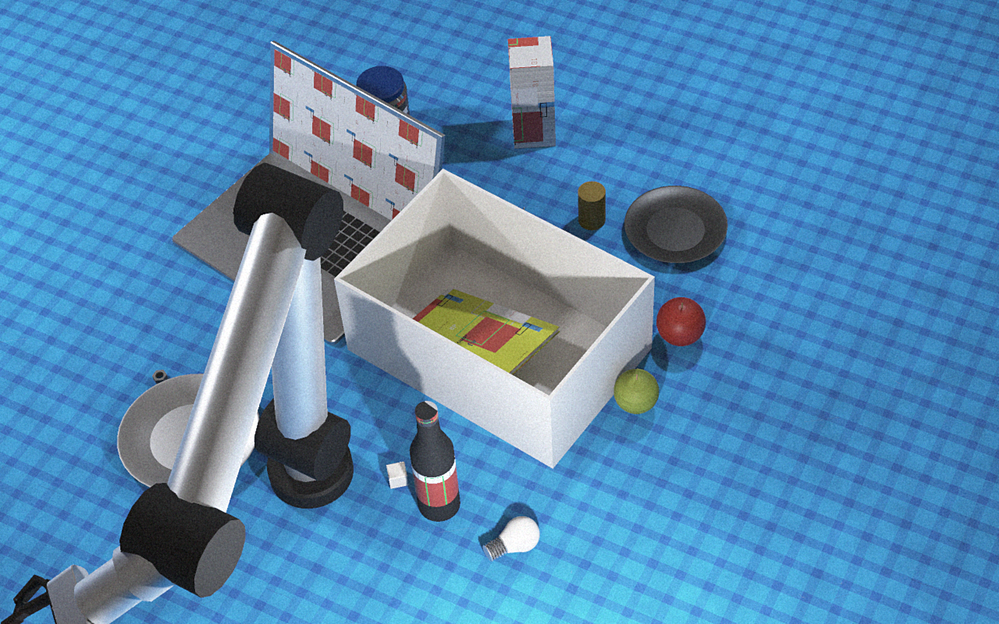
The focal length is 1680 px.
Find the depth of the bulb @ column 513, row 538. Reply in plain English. It's about 2.30 metres away.
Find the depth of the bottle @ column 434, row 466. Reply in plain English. It's about 2.26 metres away.
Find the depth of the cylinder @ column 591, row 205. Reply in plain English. It's about 2.64 metres away.
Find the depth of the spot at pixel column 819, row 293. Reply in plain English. It's about 2.58 metres away.
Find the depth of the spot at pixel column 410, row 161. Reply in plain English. It's about 2.59 metres away.
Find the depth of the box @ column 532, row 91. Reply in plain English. It's about 2.70 metres away.
